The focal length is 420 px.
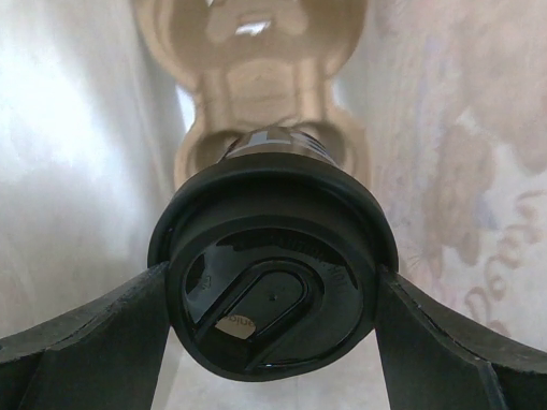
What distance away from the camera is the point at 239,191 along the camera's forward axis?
0.433 feet

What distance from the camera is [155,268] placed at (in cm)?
13.9

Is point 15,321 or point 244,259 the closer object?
point 244,259

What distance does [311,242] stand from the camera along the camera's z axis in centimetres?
13.1

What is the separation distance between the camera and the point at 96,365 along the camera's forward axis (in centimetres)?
9.0

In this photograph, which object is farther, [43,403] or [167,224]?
[167,224]

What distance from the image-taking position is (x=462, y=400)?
7.0 centimetres

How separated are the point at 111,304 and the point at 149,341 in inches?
0.98

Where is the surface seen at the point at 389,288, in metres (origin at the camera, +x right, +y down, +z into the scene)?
(0.034, 0.025, 0.123)

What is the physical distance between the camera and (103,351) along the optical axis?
9.4 centimetres

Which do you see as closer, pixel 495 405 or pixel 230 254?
pixel 495 405

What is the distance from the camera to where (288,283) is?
0.461 feet

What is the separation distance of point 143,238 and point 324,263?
0.541 feet

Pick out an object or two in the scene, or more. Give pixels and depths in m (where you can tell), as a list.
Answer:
- cardboard cup carrier (258,64)
- black lid (272,279): 0.140 m

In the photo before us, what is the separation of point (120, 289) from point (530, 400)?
10.1cm

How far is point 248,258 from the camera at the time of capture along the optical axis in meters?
0.135

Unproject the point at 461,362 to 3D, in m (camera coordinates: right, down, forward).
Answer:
(0.033, 0.027, 0.071)
